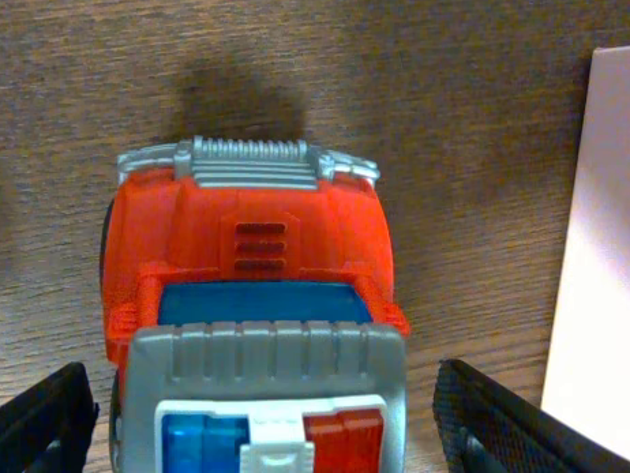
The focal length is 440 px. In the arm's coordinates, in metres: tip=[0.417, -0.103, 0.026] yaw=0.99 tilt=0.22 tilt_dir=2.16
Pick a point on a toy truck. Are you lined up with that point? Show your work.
Toy truck: pixel (257, 329)
Where the gripper would land: (255, 313)
Offset right in the picture ≈ -0.003 m
Offset up in the picture ≈ 0.029 m, after correcting for the viewing angle (in raw pixels, the point is below the landing spot)
Picture right, in the arm's axes = (cos(yaw), sin(yaw)) = (cos(0.99), sin(0.99)) = (0.549, 0.836)
Picture up, in the arm's axes = (-sin(yaw), cos(yaw)) = (-0.836, 0.549)
Move = offset right × picture right + offset up × picture up = -0.003 × (0.549, 0.836) + 0.029 × (-0.836, 0.549) = (-0.026, 0.013) m
New position = tip + move = (0.417, -0.103) + (-0.026, 0.013) = (0.391, -0.090) m
Length of the move = √((-0.026)² + 0.013²) = 0.029 m
Lined up (within 0.02 m)? 0.029 ≥ 0.02, so no
